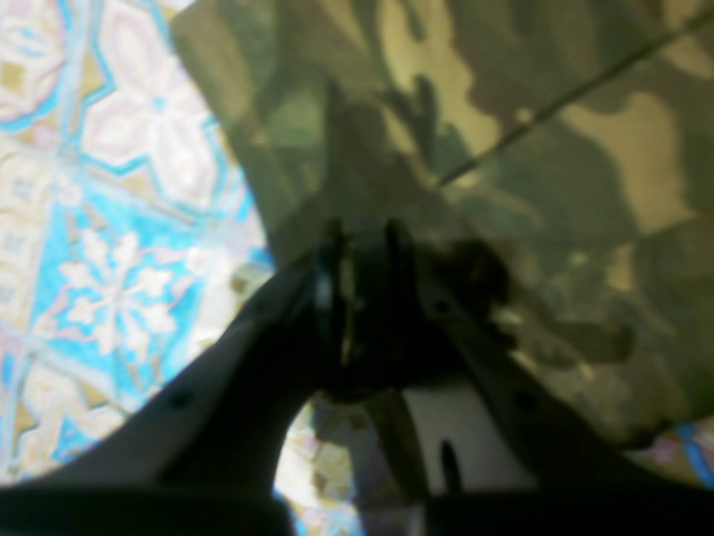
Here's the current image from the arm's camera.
Prompt: How far back from the lens is the point at <26, 315>, in metres? Round it.
Response: 0.21 m.

Prompt: Give me the range from the camera to the point at <252, 191>. [metres] Round it.
Response: 0.17 m.

Prompt: Work out how far the point at <230, 63> is from the point at <162, 163>. [metres] Round it.
Response: 0.05 m.

Prompt: How far is the point at <162, 163> from me, looking through this camera, in metres? Round it.
Response: 0.18 m.

Prompt: Figure out whether the point at <53, 249> or the point at <230, 63> is nearer the camera.
Response: The point at <230, 63>.

Prompt: Camera distance of the point at <155, 362>, in metres? Round it.
Response: 0.20 m.

Prompt: What's the depth of the point at <176, 363> in this frame, in metres? Round it.
Response: 0.19 m.

